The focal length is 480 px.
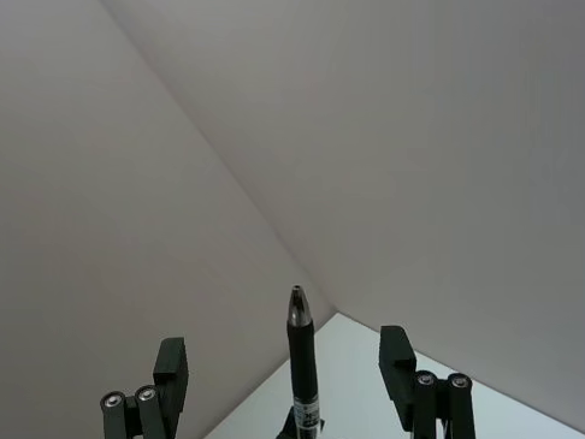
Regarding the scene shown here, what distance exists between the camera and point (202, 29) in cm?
51.6

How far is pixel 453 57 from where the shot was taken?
259mm

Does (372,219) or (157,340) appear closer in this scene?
(372,219)

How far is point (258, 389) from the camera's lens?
92.2 cm

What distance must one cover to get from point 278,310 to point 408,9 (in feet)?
2.435

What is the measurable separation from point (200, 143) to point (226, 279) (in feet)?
0.841

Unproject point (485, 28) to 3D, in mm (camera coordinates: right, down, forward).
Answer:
(93, -93, 229)

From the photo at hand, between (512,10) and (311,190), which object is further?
(311,190)

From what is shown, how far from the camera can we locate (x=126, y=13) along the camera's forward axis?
0.704 m

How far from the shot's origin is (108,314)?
79.7 cm

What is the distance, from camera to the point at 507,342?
454 millimetres

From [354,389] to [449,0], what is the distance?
617mm

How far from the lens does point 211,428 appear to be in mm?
889

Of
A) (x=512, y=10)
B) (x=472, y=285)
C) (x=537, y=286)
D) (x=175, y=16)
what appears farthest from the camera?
(x=175, y=16)

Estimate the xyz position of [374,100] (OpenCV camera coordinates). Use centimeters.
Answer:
(6.0, -8.7, 34.8)

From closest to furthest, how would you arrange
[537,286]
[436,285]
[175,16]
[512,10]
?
[512,10] < [537,286] < [436,285] < [175,16]

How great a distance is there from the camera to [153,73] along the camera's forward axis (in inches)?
31.84

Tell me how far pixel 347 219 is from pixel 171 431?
442 mm

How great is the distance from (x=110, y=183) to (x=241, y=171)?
22.3 centimetres

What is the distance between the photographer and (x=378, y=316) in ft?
2.469

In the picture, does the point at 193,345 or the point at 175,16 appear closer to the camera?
the point at 175,16

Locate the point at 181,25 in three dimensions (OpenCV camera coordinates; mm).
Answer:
(-135, -235, 560)

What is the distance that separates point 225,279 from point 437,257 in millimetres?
514
